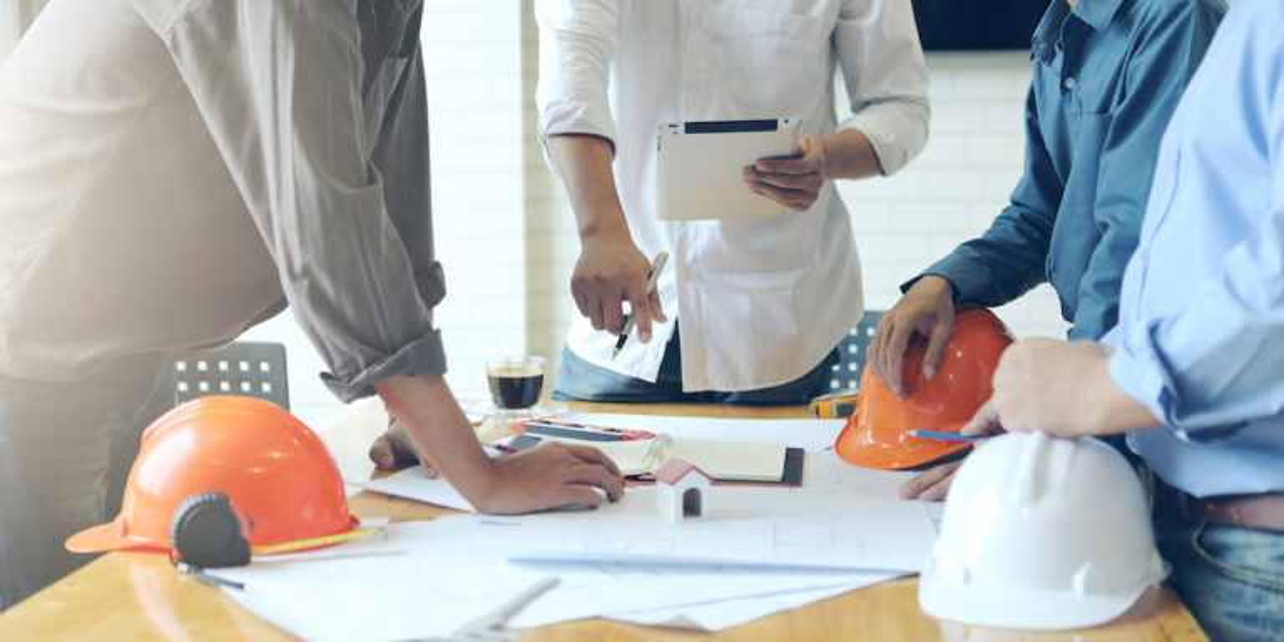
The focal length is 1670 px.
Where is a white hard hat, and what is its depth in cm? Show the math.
Position in the image: (1040, 537)
Opposite edges: (923, 567), (1147, 510)
Size in the image = √((1147 − 923)² + (567 − 510)²) = 231 px
Actual size ≈ 21.1 cm
Depth = focal length × actual size ÷ size in the image = 1670 × 21.1 ÷ 231 = 152.5 cm
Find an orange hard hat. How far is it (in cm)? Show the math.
Position in the image: (234, 470)
Opposite edges: (67, 540), (335, 467)
Size in the image = √((335 − 67)² + (540 − 467)²) = 278 px
Actual size ≈ 28.4 cm
Depth = focal length × actual size ÷ size in the image = 1670 × 28.4 ÷ 278 = 170.6 cm
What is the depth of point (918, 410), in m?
2.008
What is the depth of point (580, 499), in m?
1.800
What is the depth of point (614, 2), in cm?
244.6
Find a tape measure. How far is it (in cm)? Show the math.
Position in the image: (229, 534)
Opposite edges: (169, 530), (382, 530)
Size in the image = 382 − 169 = 213 px
Actual size ≈ 20.7 cm
Depth = focal length × actual size ÷ size in the image = 1670 × 20.7 ÷ 213 = 162.3 cm
